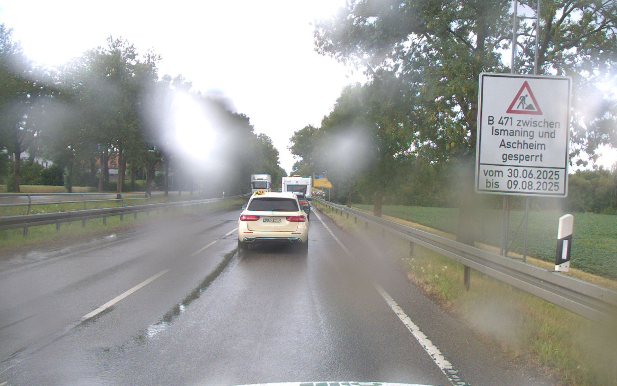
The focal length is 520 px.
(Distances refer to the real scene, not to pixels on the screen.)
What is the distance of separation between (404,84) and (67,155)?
5349 cm

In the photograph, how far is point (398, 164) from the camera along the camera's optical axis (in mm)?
33227

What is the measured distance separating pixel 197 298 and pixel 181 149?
172 ft

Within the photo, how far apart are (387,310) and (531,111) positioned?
668 centimetres

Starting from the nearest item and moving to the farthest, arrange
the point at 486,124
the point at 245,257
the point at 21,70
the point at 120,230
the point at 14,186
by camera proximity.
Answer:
the point at 486,124, the point at 245,257, the point at 120,230, the point at 21,70, the point at 14,186

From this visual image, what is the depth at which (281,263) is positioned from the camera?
10.9m

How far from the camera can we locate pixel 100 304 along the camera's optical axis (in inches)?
271

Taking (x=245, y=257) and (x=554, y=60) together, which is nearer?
(x=245, y=257)

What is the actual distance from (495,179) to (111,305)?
8070mm

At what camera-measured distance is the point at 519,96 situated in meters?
11.2

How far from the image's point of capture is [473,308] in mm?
6540

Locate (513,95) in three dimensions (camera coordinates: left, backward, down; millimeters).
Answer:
(-4301, -11195, -1944)

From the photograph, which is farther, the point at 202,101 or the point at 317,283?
the point at 202,101

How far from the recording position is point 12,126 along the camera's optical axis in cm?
4027

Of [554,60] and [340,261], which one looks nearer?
[340,261]

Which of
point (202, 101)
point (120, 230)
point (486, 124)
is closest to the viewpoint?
point (486, 124)

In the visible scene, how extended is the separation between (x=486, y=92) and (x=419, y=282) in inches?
187

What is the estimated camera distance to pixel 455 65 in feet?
40.9

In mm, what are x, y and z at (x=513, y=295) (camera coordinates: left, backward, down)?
(-2965, -7711, 1489)

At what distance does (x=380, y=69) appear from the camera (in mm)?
16169

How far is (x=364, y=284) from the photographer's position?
8732 mm

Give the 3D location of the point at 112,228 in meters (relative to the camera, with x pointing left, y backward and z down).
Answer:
(7.25, -18.72, 1.34)

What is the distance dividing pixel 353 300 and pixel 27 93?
46.9m
